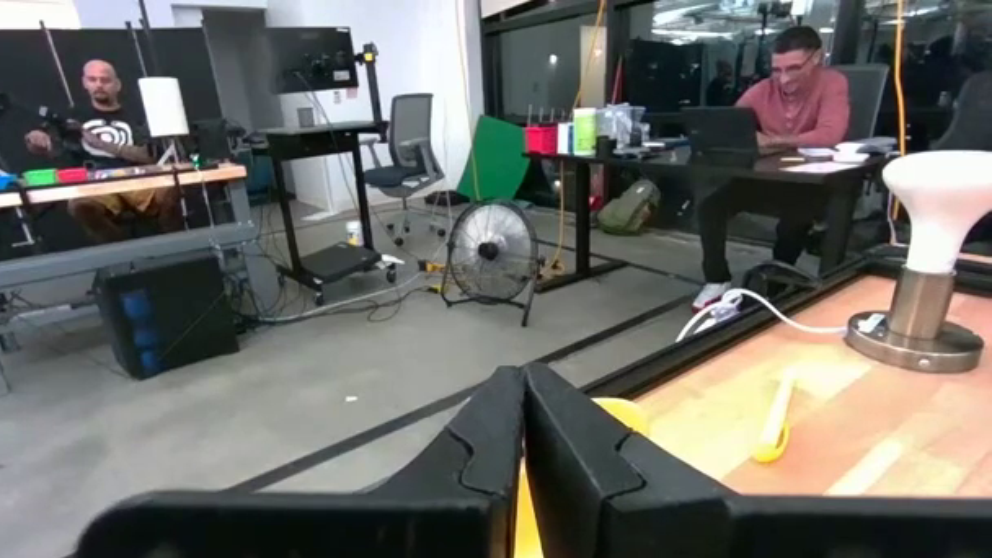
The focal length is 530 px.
Up or down in image to aim the fingers at the yellow marker near (772, 442)	Down
gripper approach offset of the yellow marker near (772, 442)	215 mm
the yellow marker near (772, 442) side-to-side offset from the fingertips	Right by 198 mm
